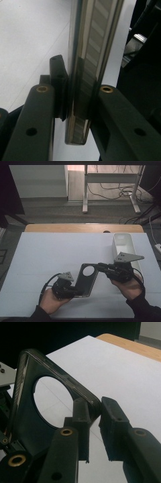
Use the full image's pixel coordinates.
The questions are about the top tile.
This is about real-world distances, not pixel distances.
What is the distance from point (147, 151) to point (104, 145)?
0.028m

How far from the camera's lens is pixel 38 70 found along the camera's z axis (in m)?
0.168

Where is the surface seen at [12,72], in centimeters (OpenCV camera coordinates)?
(-7.4, -0.9, 15.1)

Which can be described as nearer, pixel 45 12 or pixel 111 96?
pixel 111 96

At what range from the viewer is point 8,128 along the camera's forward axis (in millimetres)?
59

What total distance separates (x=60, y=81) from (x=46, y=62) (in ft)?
0.332

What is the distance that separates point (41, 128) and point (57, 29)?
18.6 cm

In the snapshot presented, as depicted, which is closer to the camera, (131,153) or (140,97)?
(131,153)

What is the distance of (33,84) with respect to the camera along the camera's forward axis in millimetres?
158

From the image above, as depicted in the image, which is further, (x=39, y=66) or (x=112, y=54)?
(x=112, y=54)

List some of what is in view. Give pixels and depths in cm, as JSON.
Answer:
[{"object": "case", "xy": [82, 83], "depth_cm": 7.2}]

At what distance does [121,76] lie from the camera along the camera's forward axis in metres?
0.250

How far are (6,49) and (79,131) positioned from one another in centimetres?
12.8

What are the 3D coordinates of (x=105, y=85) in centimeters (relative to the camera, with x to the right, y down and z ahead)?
(1.4, 0.3, 9.0)

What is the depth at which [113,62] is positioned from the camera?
0.808 ft

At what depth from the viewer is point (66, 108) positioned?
0.303 feet

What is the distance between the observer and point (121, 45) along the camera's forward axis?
0.915 ft

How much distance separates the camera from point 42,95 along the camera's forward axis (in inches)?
2.90
